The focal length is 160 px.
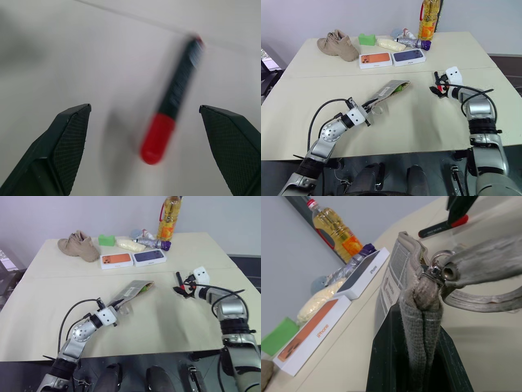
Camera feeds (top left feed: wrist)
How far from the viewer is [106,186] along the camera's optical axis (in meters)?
0.098

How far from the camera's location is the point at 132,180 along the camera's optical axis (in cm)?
10.3

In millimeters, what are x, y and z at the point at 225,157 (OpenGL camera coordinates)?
(45, -28, -74)

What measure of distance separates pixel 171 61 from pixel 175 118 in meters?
0.057

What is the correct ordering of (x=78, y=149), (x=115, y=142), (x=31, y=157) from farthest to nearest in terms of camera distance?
(x=115, y=142)
(x=78, y=149)
(x=31, y=157)

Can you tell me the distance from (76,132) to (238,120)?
0.240 ft

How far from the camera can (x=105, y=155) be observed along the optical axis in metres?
0.108

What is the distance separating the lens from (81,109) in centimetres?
8.4

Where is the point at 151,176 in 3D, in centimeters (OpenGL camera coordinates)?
(1.5, -5.1, -10.4)

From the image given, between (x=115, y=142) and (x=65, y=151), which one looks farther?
(x=115, y=142)

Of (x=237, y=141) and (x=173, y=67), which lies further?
(x=173, y=67)

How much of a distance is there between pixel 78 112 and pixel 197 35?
0.487 feet

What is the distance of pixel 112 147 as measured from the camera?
0.111 metres

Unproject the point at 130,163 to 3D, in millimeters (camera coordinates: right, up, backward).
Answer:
(1, -44, -108)

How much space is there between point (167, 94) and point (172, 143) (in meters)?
0.037

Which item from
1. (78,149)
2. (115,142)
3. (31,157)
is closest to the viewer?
(31,157)

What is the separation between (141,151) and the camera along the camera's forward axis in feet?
0.355

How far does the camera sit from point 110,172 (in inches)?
4.05

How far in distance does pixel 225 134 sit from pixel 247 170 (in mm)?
17

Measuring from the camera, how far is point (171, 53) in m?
0.153

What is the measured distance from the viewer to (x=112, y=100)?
4.97 inches

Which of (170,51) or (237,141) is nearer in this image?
(237,141)

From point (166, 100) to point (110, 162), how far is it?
6.1cm
